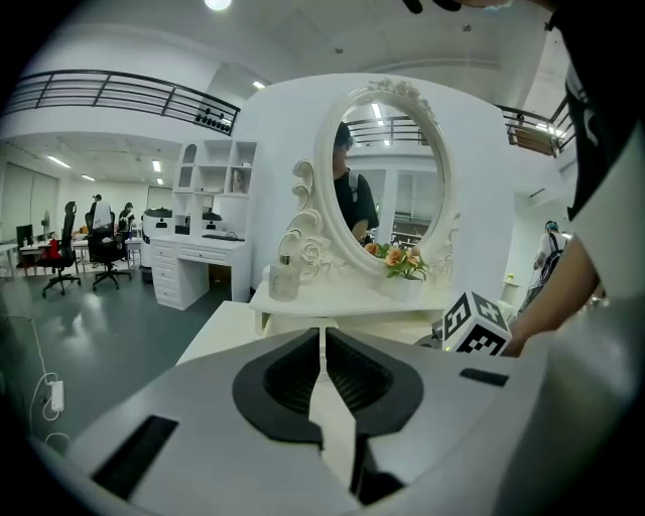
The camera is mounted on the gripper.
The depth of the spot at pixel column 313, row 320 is 31.7 cm.
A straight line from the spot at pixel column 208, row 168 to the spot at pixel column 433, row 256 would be 212.6 cm long.
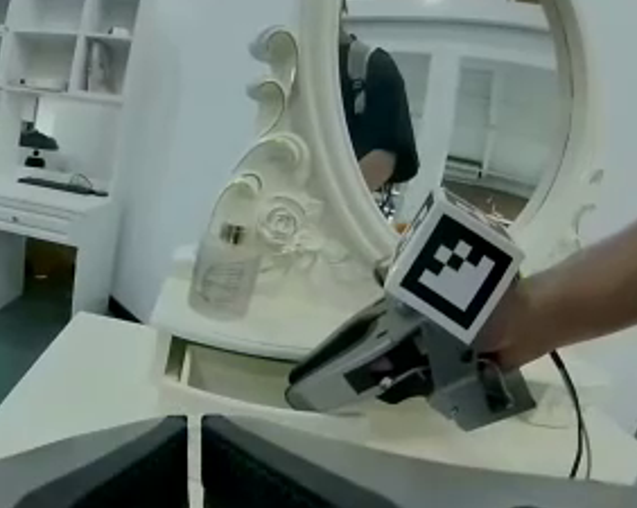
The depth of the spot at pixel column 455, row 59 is 260.6 cm.
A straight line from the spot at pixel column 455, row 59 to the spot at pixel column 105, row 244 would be 286.7 cm long.
